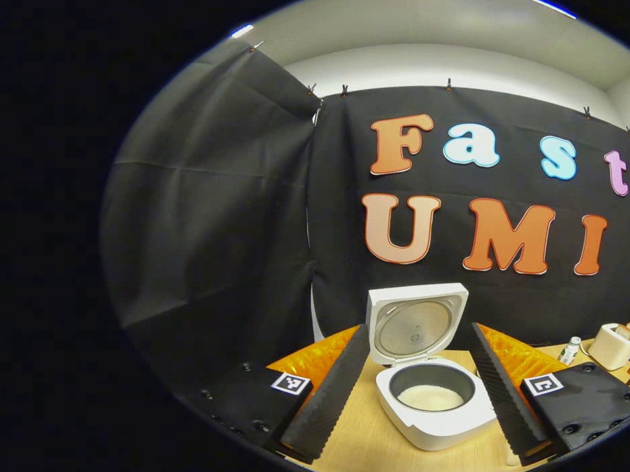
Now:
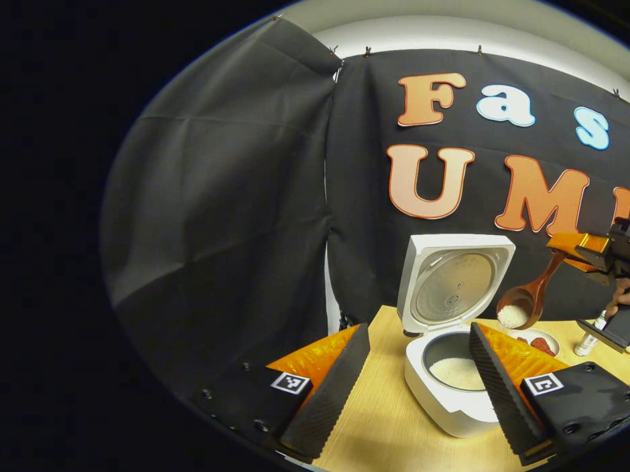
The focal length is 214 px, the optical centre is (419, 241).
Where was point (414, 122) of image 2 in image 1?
[385, 171]
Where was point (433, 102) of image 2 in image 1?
[403, 148]
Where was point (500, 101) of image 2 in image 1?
[465, 142]
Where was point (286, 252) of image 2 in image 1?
[275, 293]
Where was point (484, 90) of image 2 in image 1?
[451, 130]
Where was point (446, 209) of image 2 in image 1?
[417, 254]
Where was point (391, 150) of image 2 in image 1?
[365, 199]
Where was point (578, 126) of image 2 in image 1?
[544, 158]
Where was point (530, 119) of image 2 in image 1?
[494, 158]
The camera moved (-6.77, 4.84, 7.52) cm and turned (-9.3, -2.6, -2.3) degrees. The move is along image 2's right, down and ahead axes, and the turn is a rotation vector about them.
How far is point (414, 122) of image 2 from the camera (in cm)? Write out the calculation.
Same point in image 1: (385, 171)
Lens distortion: too large to triangulate
Depth by eye ≈ 70.7 cm
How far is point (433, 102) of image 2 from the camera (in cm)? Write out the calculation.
Same point in image 1: (403, 148)
Lens distortion: too large to triangulate
Depth by eye ≈ 67.6 cm
